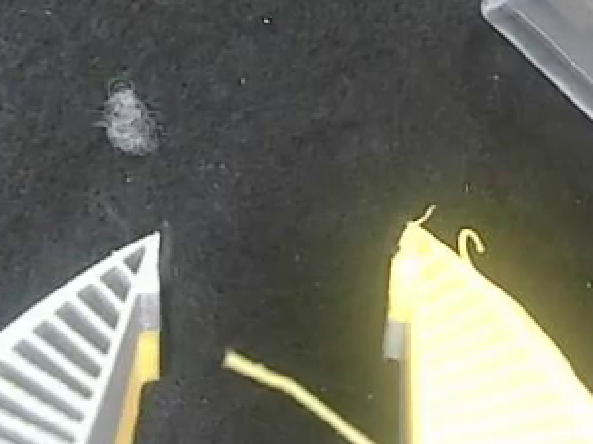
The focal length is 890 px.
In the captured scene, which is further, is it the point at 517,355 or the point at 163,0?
the point at 163,0

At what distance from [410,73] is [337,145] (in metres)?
0.021

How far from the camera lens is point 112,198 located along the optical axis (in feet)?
0.545

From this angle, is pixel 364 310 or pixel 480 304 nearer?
pixel 480 304

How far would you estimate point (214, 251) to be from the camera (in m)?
0.171

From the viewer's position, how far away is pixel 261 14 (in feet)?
0.562

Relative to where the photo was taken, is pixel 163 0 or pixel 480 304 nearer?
pixel 480 304

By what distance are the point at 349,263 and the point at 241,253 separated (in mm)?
22

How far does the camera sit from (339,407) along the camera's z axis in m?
0.179

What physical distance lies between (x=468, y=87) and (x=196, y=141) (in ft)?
0.190

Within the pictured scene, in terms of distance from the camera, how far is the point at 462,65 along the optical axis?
0.183 m

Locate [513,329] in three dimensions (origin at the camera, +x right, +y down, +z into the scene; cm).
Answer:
(2.6, 1.3, 11.1)

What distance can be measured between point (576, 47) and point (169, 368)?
97 mm

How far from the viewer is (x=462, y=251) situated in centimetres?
18.5

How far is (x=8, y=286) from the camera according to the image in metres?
0.163

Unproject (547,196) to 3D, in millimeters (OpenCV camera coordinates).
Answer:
(52, -5, 189)

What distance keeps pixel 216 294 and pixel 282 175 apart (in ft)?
0.087

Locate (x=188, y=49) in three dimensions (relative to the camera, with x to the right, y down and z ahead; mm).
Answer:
(-21, -33, 168)

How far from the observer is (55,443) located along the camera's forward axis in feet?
0.310

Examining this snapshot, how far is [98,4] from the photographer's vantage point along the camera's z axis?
0.537 ft

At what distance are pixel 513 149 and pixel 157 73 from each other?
7.6 centimetres
